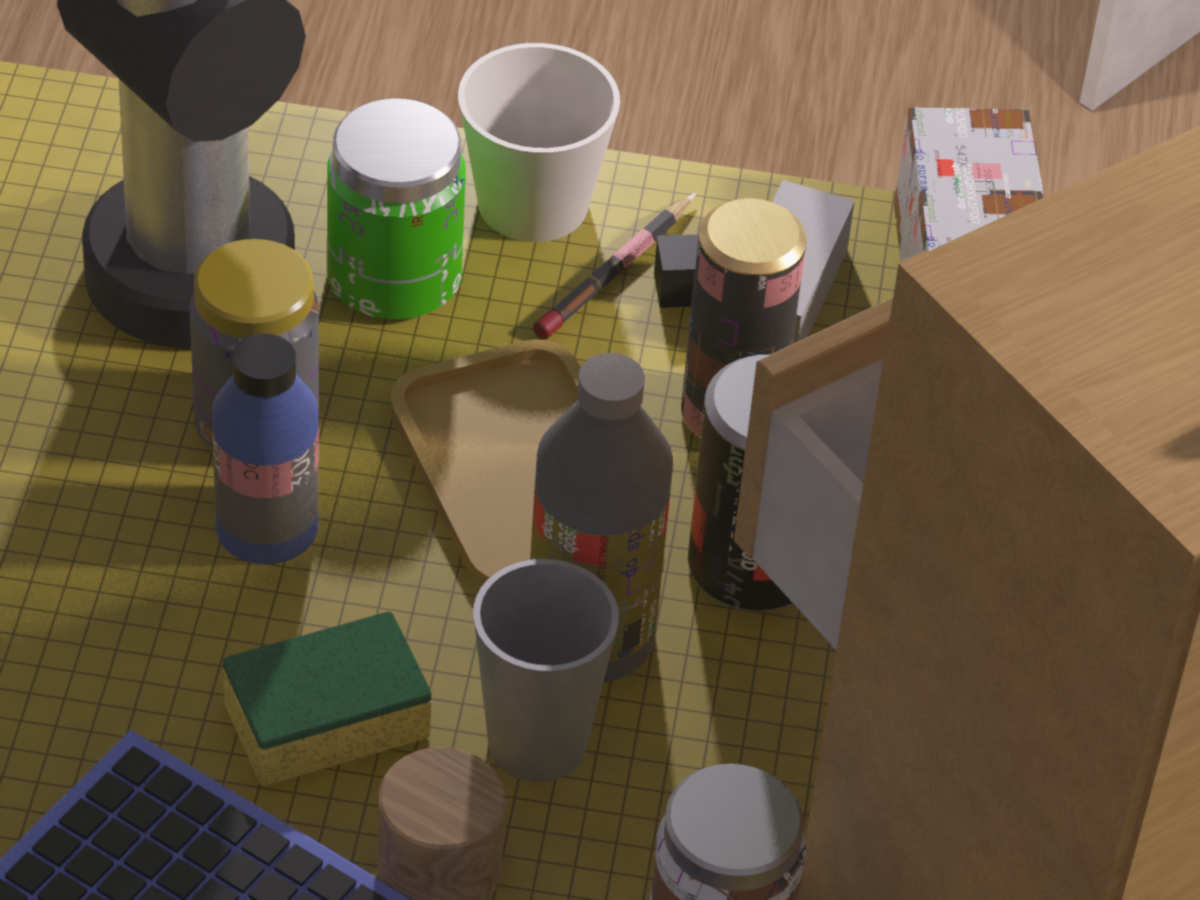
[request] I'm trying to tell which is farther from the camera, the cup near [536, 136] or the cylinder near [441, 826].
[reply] Of the cup near [536, 136] and the cylinder near [441, 826], the camera is farther from the cup.
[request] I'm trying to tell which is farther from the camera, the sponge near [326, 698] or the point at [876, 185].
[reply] Of the sponge near [326, 698] and the point at [876, 185], the camera is farther from the point at [876, 185].
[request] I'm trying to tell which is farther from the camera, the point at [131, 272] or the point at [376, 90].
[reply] Of the point at [131, 272] and the point at [376, 90], the camera is farther from the point at [376, 90].
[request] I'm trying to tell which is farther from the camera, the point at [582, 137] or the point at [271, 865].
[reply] Of the point at [582, 137] and the point at [271, 865], the camera is farther from the point at [582, 137].
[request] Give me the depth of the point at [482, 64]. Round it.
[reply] The distance from the camera to the point at [482, 64] is 7 ft.
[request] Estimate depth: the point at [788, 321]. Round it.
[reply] Measured from the camera, the point at [788, 321] is 6 ft away.
